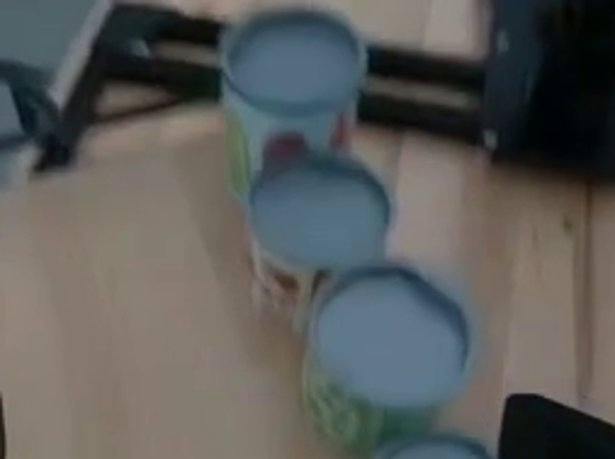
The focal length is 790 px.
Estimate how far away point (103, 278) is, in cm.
39.1
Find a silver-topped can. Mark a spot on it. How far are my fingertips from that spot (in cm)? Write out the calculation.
Where the fingertips would meet: at (272, 436), depth ~ 11.0 cm
Silver-topped can: at (322, 210), depth ~ 33.6 cm
Ahead = object depth - fingertip depth = 33.6 - 11.0 = 22.6 cm
Right of the fingertips ~ 4.2 cm
Down from the fingertips ~ -5.7 cm
Distance = sqrt(ahead**2 + right**2 + down**2) = sqrt(22.6**2 + 4.2**2 + (-5.7)**2) = 23.7 cm
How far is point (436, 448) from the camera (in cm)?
31.1
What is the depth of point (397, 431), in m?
0.31
